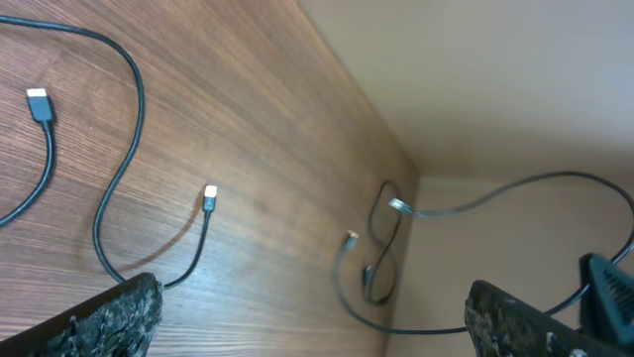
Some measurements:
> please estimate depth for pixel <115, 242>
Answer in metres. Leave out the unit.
0.325
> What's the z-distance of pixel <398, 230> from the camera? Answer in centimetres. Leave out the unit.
93.8
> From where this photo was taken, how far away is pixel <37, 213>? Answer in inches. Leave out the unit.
10.8
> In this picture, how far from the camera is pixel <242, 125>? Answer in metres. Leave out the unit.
0.451
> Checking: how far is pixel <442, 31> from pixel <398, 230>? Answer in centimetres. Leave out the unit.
57.7
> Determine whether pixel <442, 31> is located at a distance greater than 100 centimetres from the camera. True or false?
false
